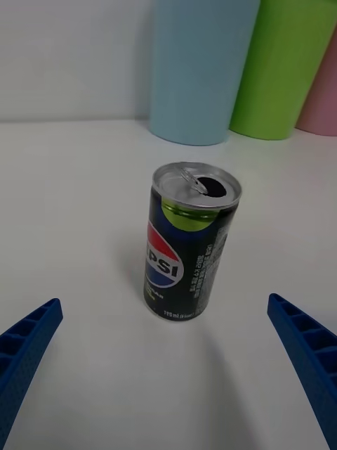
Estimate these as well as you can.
Query: Length of the can?
A) 1.5 cm
B) 5.7 cm
C) 3.0 cm
D) 11.0 cm
Result: D
Query: Determine whether the can is wider than 10 cm.
A) Yes
B) No
Result: B
Query: Distance of the can from the lens?
A) 73.6 cm
B) 33.6 cm
C) 15.3 cm
D) 7.0 cm
Result: C
